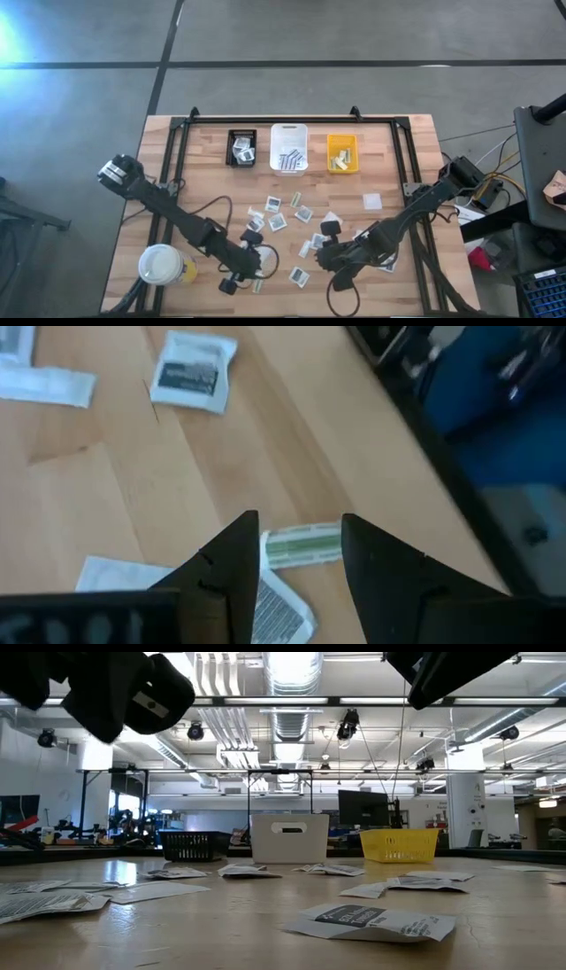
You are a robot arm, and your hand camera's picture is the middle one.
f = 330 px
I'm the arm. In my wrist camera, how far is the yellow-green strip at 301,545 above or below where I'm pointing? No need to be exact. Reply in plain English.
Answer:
Approximately 2 inches down.
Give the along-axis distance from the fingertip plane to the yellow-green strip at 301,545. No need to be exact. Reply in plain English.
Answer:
3 inches.
